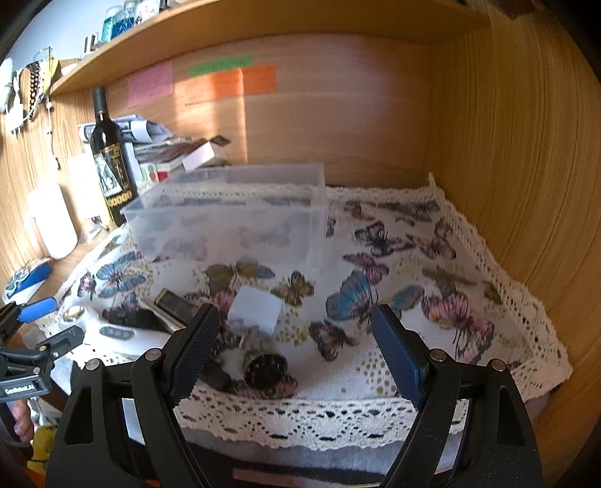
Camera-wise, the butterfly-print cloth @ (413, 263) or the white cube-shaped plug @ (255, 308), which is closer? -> That would be the white cube-shaped plug.
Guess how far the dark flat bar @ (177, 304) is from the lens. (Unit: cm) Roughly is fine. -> The camera is 19 cm from the dark flat bar @ (177, 304).
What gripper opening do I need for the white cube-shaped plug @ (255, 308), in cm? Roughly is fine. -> Maybe 4 cm.
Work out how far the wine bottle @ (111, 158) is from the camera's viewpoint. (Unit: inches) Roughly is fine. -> Maybe 11 in.
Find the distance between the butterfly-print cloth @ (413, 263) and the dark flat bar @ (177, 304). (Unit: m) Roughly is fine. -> Looks like 0.26 m.
